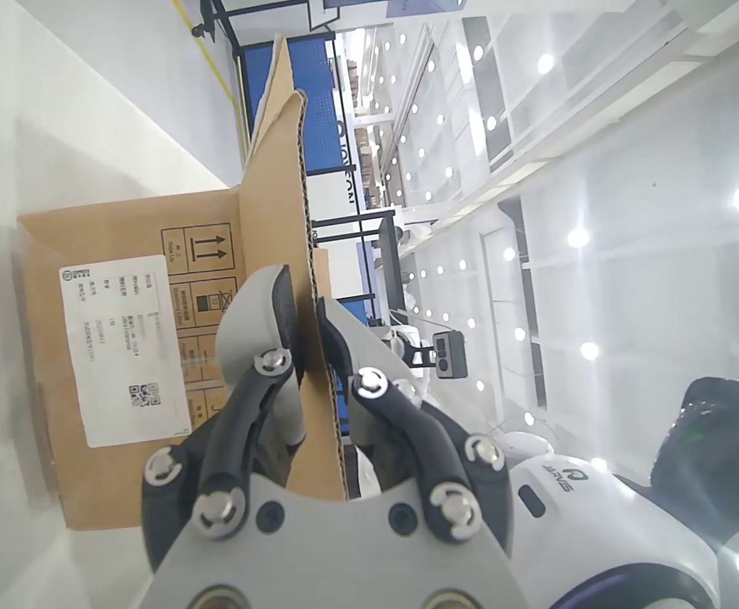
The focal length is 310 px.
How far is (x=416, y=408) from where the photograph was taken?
8.1 cm

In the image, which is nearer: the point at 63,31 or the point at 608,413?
the point at 63,31

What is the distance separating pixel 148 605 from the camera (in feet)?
0.144

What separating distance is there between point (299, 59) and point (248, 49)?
567mm

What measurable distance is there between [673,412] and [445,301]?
13.039ft

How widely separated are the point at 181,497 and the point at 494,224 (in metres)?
6.582

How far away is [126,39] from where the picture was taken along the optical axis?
4.077 ft

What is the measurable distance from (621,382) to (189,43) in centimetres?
600.7

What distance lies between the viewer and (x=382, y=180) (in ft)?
19.604

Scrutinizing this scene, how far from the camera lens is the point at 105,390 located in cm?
19.8

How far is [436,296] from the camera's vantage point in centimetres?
693.3

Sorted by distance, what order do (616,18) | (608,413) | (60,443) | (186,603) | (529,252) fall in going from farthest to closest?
(529,252)
(608,413)
(616,18)
(60,443)
(186,603)

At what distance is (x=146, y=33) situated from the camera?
1.424m

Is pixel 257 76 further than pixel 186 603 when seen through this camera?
Yes

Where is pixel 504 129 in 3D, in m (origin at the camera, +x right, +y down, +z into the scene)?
(2.145, -2.778, 4.980)

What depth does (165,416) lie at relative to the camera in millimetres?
206

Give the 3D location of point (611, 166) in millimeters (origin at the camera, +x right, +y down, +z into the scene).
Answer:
(3279, -1868, 4288)

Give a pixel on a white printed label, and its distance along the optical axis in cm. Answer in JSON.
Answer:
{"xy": [118, 353], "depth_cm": 19.7}
